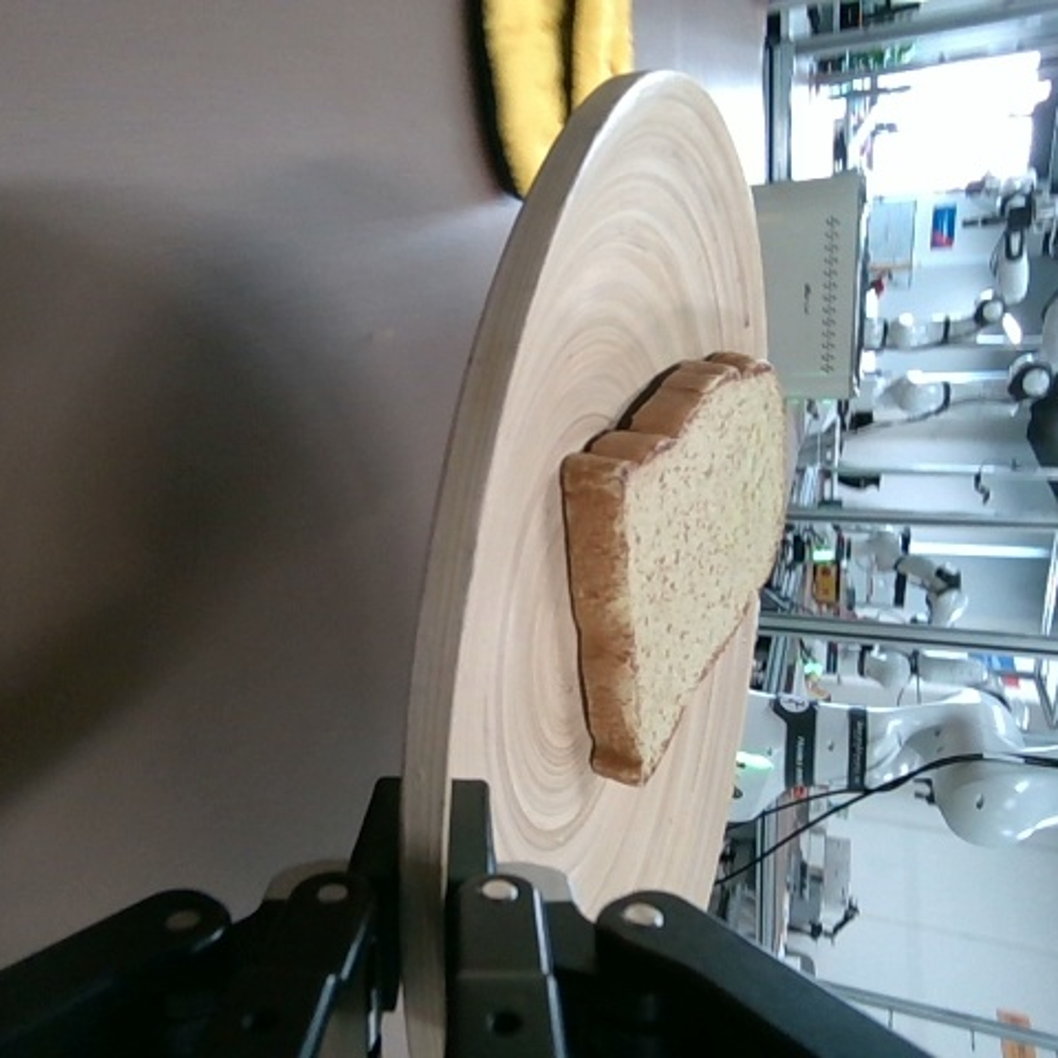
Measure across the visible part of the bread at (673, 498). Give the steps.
True size: about 12.0 cm
Endpoints: (670, 370), (680, 716)
Apparent size = sqrt((680 - 670)^2 + (716 - 370)^2) = 346 px
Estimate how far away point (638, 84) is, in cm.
17.8
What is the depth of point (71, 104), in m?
0.207
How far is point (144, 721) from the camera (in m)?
0.238
